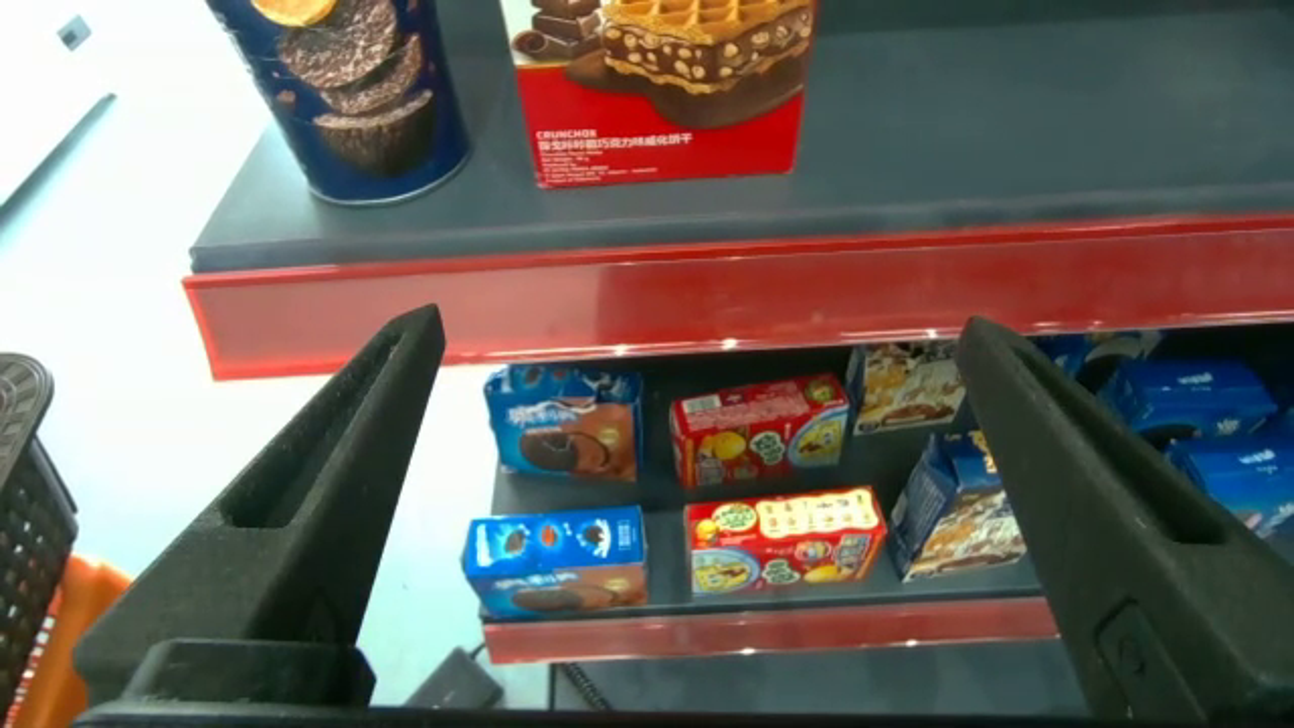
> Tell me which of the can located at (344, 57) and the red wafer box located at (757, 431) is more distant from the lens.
The red wafer box is the farther one.
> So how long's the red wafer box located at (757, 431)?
Approximately 151 millimeters.
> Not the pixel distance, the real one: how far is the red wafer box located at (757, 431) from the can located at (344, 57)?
Close to 437 millimeters.
